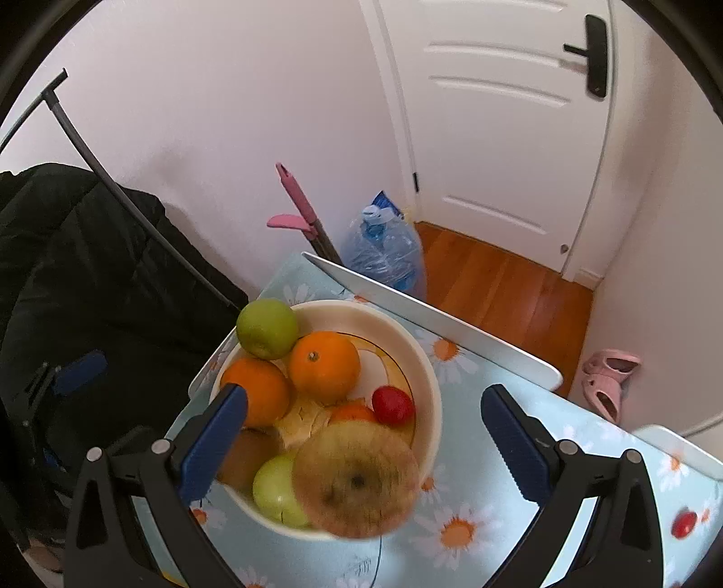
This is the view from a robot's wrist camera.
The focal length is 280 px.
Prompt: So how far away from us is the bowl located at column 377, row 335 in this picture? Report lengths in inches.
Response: 9 inches.

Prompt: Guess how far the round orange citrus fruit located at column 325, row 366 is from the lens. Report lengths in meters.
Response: 0.20 meters.

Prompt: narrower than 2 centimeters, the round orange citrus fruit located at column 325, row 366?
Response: No.

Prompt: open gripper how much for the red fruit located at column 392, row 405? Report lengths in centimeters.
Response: 3 centimeters.

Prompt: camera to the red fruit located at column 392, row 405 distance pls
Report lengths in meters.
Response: 0.19 meters.

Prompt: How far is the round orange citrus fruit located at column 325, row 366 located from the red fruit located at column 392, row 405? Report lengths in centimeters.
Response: 6 centimeters.

